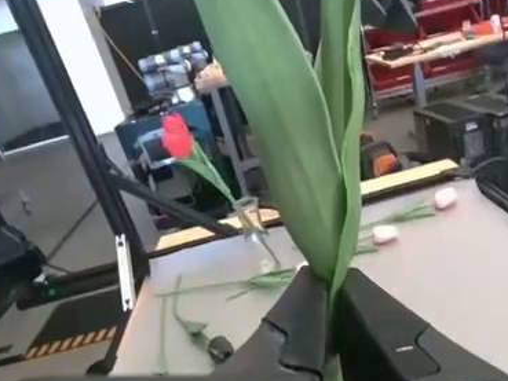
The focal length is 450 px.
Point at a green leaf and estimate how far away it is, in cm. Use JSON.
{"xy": [254, 39], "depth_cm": 9.0}
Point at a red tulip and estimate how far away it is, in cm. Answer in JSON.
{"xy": [176, 135], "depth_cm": 67.3}
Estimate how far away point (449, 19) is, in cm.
408.9
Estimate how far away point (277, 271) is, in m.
0.81
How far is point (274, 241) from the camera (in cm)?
92.2
